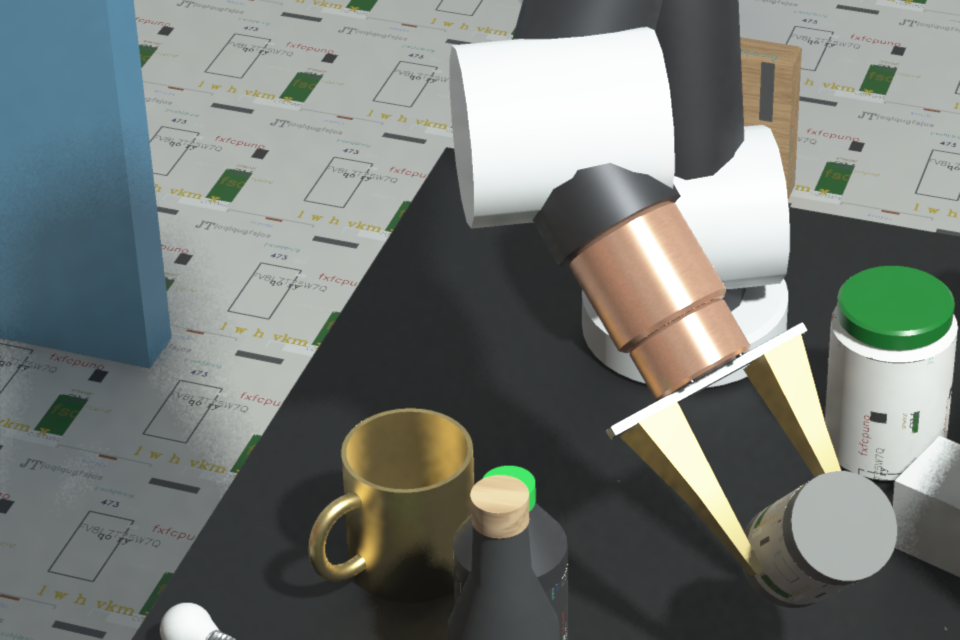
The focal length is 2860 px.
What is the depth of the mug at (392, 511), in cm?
176.1
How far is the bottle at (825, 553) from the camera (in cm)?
156.0
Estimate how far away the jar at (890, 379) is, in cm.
183.1
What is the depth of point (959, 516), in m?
1.729
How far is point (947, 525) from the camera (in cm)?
173.9
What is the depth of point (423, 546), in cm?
172.2
